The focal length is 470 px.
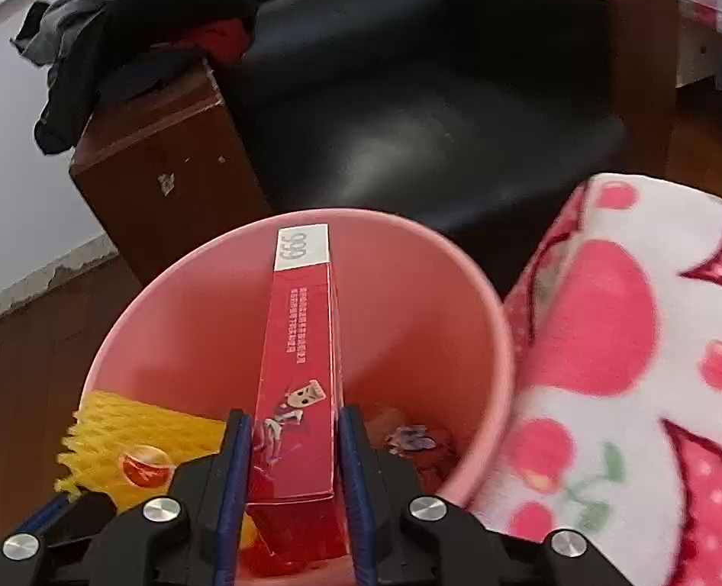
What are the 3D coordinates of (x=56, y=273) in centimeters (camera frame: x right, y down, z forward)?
(-92.7, -6.4, 122.4)

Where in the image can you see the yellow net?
[130,445]

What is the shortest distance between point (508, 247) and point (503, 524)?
518mm

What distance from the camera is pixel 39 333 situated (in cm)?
110.8

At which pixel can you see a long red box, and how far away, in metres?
(298, 384), 0.135 metres

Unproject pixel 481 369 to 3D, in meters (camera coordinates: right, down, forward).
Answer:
(0.061, 0.037, 0.226)

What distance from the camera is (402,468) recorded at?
0.311 feet

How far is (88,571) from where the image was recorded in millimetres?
60

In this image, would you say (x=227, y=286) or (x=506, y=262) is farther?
(x=506, y=262)

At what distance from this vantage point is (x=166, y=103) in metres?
0.454

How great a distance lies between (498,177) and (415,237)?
38.2cm

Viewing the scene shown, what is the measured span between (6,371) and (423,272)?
1.293 m

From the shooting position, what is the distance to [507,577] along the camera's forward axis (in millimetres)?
69

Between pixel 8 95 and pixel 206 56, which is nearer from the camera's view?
pixel 206 56

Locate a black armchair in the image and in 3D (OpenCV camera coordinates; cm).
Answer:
[428, 101], at (11.9, -31.5, 73.3)

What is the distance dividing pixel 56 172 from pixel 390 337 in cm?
116.1

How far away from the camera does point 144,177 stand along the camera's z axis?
1.440 feet

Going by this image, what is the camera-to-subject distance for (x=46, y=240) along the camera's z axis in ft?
3.820

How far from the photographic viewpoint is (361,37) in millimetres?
831

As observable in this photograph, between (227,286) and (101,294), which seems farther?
(101,294)
